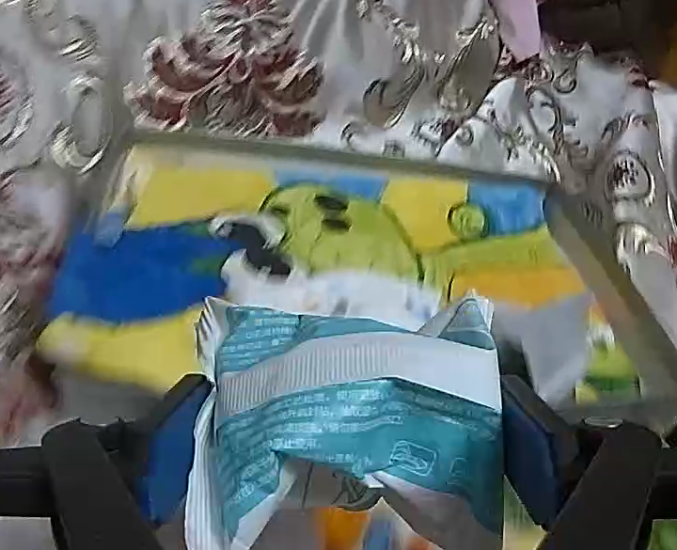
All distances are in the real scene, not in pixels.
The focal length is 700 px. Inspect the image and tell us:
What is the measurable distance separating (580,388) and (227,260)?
0.758 feet

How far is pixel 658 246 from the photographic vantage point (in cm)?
50.6

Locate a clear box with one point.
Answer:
[618,290]

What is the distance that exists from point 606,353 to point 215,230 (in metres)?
0.270

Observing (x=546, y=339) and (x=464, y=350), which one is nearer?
(x=464, y=350)

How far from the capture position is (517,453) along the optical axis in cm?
11.8

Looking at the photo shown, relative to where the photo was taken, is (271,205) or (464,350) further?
(271,205)

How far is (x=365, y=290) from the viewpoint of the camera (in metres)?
0.401

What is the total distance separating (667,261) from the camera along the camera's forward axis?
0.499m

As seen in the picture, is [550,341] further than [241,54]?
No

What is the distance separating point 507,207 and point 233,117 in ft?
0.763

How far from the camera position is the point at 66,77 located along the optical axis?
47.2cm

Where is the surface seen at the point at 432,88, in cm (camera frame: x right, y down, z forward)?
(8.7, -17.1, 63.0)

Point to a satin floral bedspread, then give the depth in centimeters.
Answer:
(44, 26), 46.6 centimeters

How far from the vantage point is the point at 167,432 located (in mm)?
114

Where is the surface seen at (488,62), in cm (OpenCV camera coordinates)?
(15.3, -21.5, 68.4)

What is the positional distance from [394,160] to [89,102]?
9.29 inches

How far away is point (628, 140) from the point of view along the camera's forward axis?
0.578 metres

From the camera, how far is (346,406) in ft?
0.424
